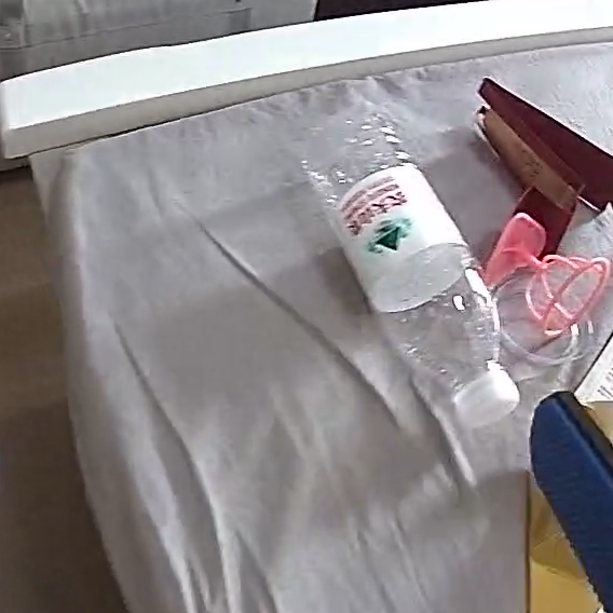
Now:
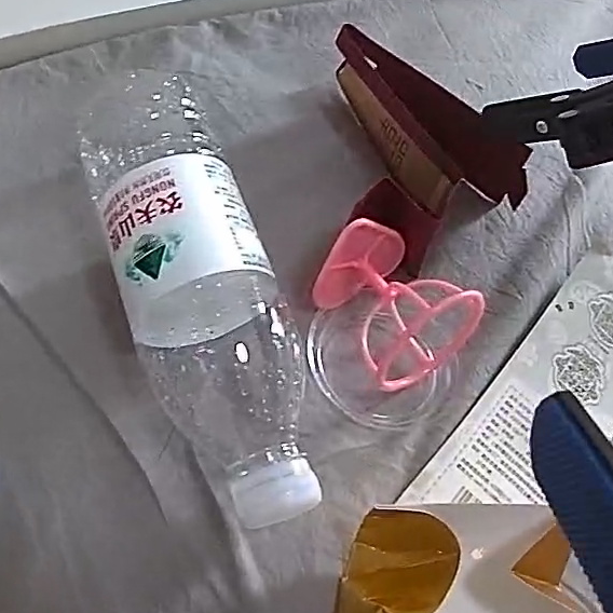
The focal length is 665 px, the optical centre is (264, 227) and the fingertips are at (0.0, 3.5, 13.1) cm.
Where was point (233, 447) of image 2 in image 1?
[454, 369]
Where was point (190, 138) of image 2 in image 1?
[396, 156]
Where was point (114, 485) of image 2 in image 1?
[360, 410]
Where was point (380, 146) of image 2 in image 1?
[515, 170]
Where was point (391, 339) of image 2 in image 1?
[544, 302]
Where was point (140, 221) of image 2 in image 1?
[378, 212]
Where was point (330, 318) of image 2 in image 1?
[498, 290]
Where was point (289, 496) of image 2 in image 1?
[501, 396]
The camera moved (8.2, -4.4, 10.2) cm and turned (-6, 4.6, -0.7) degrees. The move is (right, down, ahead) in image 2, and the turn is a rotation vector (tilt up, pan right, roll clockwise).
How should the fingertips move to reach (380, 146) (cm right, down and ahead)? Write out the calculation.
Match in image 1: (515, 170)
Lens distortion: too large to triangulate
Depth by eye ≈ 36.2 cm
Right of the camera = (x - centre x) × depth / focal length = (380 - 264) × 36.2 / 665 = 6.3 cm
Down from the camera = (y - centre y) × depth / focal length = (146 - 227) × 36.2 / 665 = -4.4 cm
Offset = (right, down, depth) - fingertips = (6.3, -4.4, 36.2) - (0.0, 3.5, 13.1) = (6.3, -7.9, 23.1) cm
Between the fingers? no
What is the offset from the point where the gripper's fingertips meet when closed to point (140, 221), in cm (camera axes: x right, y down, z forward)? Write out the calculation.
Match in image 1: (378, 212)
Lens distortion: small
With the camera's turn undone = (378, 212) rotated by (6, -4.6, 0.7) degrees = (325, 143)
Parallax in x = 325 - 140 = 185 px
Pixels from centre = 325 - 264 = 61 px
Depth = (focal length × move right - pixels from centre × move ahead) / parallax = (665 × 8.2 - 61 × 10.2) / 185 = (5453 - 622.2) / 185 = 4830.8 / 185 = 26.1 cm
Right of the camera = (x - centre x) × depth / focal length = (140 - 264) × 26.1 / 665 = -4.9 cm
Down from the camera = (y - centre y) × depth / focal length = (221 - 227) × 26.1 / 665 = -0.2 cm
Offset = (right, down, depth) - fingertips = (-4.9, -0.2, 26.1) - (0.0, 3.5, 13.1) = (-4.9, -3.7, 13.0) cm
Between the fingers? no
